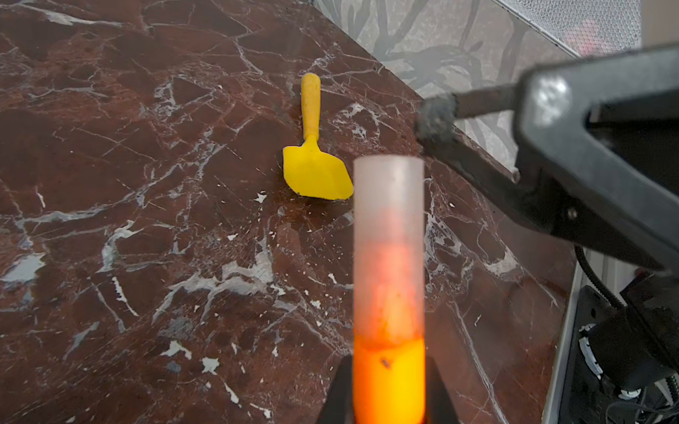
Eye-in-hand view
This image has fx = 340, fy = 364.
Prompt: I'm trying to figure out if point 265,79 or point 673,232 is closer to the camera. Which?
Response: Of point 265,79 and point 673,232, the camera is closer to point 673,232.

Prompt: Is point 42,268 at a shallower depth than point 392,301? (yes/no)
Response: no

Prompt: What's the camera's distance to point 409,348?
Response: Looking through the camera, point 409,348 is about 0.068m away.

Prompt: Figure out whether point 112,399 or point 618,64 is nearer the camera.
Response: Depth-wise, of point 618,64 and point 112,399, the nearer is point 618,64.

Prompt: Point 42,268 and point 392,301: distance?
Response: Going straight from point 42,268 to point 392,301 covers 0.265m.

